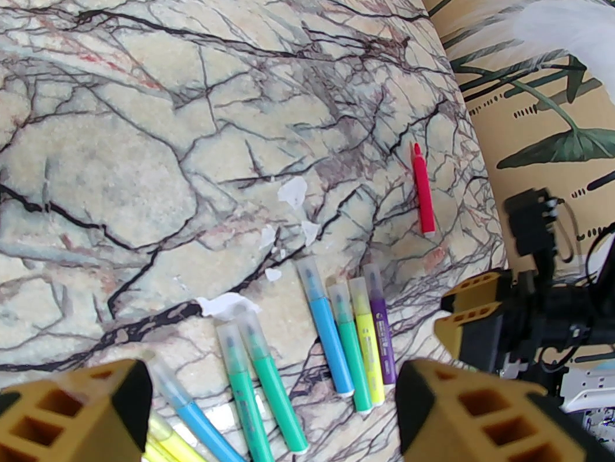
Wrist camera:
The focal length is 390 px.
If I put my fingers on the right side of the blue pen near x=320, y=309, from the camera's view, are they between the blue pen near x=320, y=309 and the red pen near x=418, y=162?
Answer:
yes
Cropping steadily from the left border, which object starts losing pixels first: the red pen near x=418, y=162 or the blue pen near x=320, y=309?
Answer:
the blue pen
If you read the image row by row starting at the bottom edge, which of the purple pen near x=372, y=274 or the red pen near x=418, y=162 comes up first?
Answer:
the purple pen
